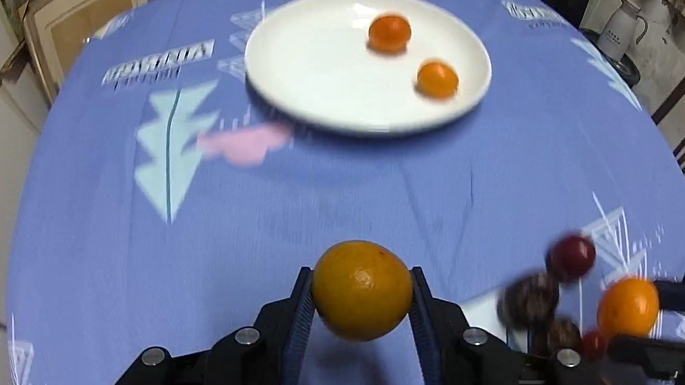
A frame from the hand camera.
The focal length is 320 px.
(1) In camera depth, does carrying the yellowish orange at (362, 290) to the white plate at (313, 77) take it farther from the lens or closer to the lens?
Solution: farther
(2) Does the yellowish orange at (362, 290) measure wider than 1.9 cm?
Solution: yes
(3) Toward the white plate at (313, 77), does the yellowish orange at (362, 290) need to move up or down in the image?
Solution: up
